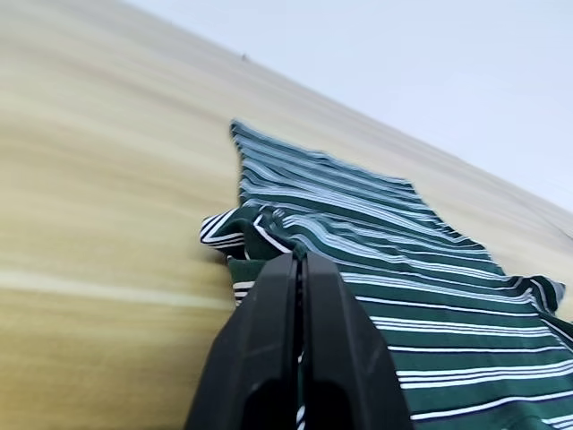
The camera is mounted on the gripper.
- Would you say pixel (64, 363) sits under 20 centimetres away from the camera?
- Yes
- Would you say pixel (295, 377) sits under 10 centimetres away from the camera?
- Yes
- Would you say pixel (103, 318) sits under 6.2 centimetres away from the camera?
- No
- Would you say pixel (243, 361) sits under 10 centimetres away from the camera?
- Yes
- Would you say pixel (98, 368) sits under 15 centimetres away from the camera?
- Yes
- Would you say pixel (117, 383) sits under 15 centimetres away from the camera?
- Yes
